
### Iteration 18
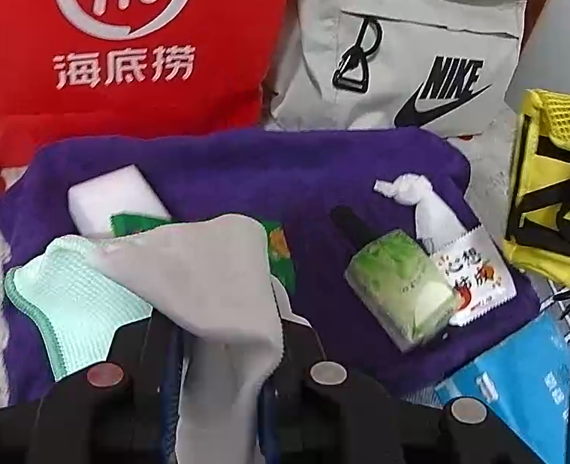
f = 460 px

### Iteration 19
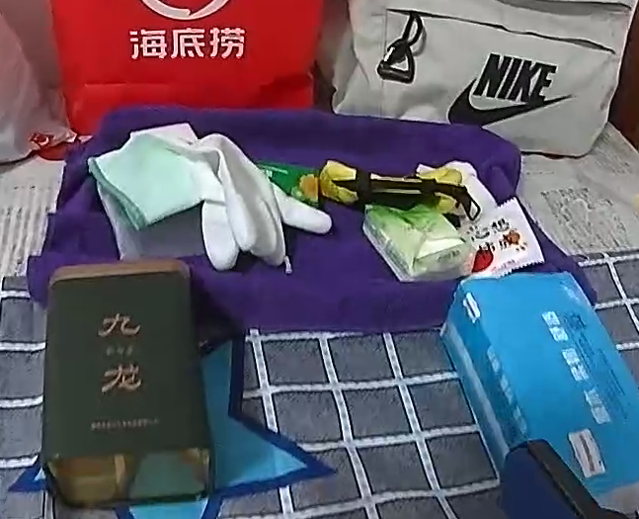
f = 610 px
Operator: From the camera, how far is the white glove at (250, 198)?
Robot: 39.7 centimetres
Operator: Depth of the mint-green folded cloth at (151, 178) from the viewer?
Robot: 40.4 centimetres
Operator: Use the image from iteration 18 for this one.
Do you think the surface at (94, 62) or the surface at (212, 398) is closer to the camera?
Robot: The surface at (212, 398)
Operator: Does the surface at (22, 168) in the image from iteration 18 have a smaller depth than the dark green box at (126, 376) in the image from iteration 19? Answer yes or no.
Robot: No
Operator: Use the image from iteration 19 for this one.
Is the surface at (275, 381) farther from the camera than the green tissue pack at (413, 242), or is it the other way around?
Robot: The green tissue pack at (413, 242)
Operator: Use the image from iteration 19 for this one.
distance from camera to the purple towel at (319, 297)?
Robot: 36.8 centimetres
